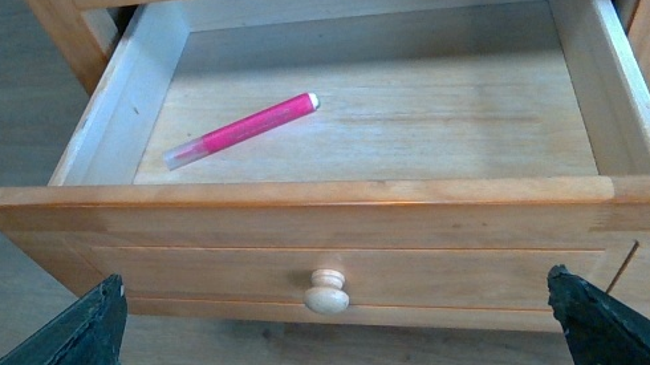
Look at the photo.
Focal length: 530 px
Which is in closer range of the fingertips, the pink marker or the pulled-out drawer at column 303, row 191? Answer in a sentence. The pulled-out drawer is nearest.
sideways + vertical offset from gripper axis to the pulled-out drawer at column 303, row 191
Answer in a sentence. It's 0.1 cm left and 6.3 cm down.
